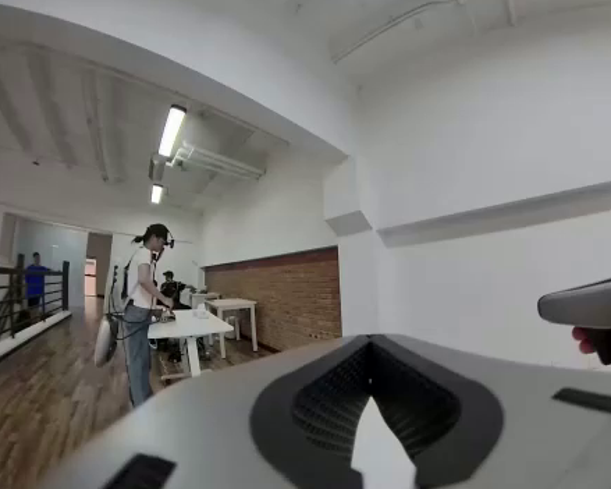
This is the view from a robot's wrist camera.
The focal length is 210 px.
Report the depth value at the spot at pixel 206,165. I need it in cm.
roughly 267.9 cm
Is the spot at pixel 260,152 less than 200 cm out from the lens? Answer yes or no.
no
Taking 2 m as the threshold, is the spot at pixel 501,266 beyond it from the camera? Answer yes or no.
no
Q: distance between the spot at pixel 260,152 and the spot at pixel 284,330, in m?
roughly 2.428 m
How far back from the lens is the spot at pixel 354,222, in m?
roughly 1.546 m
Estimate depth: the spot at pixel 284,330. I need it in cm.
roughly 245.2 cm
